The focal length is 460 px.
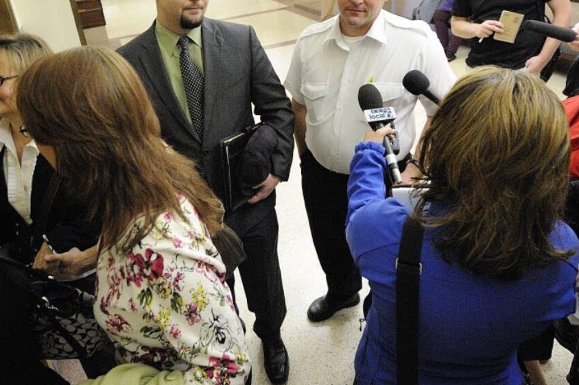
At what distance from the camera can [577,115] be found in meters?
1.35

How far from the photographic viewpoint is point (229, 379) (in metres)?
0.94

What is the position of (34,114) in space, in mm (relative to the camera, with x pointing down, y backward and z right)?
(-154, -938, -492)

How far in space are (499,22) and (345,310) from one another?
161cm

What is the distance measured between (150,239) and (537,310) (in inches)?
28.2

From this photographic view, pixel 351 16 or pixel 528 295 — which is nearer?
pixel 528 295

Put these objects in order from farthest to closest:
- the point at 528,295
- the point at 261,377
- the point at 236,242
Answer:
the point at 261,377 > the point at 236,242 > the point at 528,295

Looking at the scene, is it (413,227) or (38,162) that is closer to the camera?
(413,227)

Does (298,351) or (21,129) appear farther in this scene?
(298,351)

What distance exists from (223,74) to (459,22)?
151 centimetres

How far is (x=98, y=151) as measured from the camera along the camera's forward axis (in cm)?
93

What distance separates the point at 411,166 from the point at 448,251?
26.3 inches

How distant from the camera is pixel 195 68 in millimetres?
1572

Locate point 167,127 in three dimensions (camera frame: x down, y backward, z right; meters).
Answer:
(-0.22, -1.56, -0.40)

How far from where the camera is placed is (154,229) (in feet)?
2.94

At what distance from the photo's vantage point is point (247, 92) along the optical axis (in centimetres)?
164

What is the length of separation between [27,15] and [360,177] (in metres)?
5.71

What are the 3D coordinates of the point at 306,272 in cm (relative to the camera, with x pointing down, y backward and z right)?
(43, -249, 10)

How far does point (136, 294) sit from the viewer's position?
88 cm

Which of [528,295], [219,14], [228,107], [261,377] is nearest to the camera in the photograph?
[528,295]

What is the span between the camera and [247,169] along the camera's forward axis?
1556 millimetres

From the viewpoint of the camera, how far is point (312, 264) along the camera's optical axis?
255cm

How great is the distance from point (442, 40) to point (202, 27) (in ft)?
14.8
